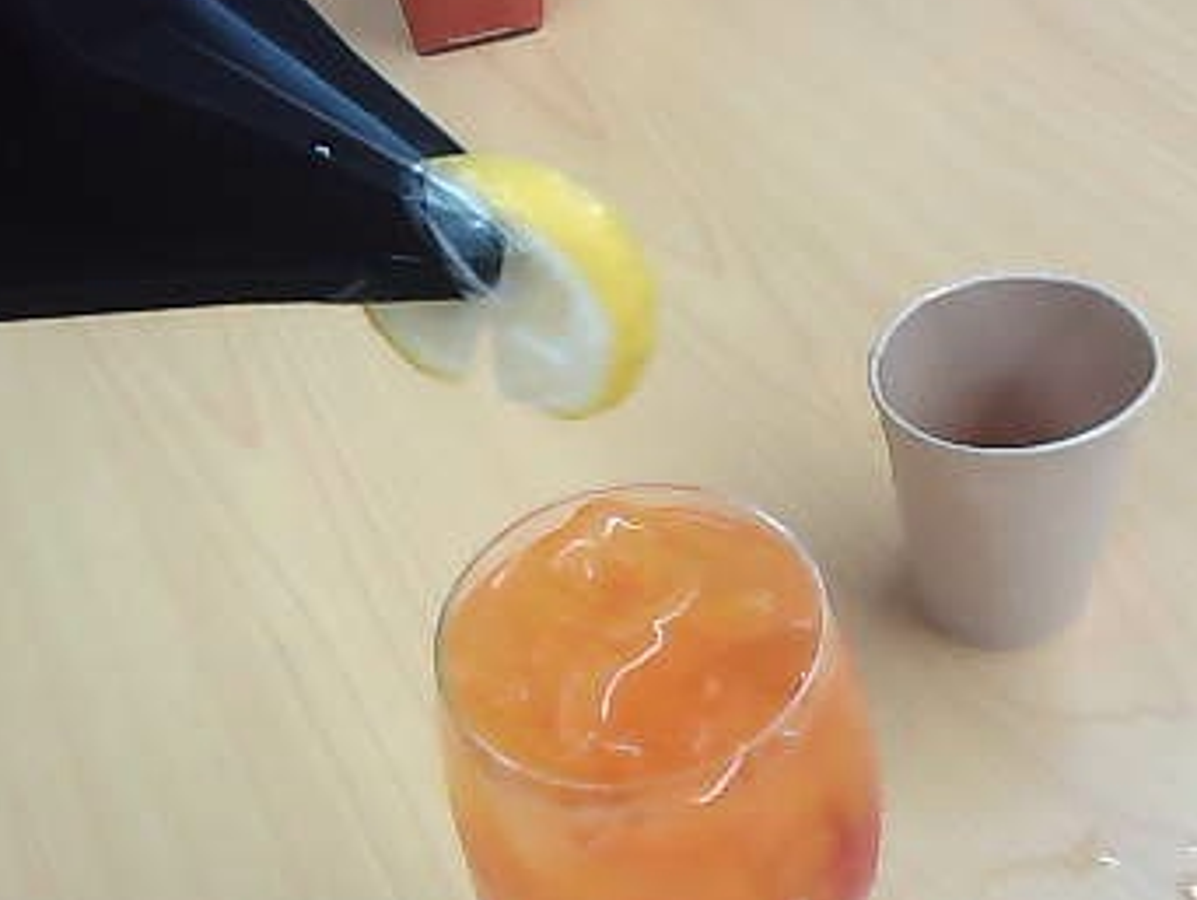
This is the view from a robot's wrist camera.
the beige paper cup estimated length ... 11 cm
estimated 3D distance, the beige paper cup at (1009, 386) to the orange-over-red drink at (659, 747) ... 28 cm
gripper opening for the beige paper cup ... 7 cm
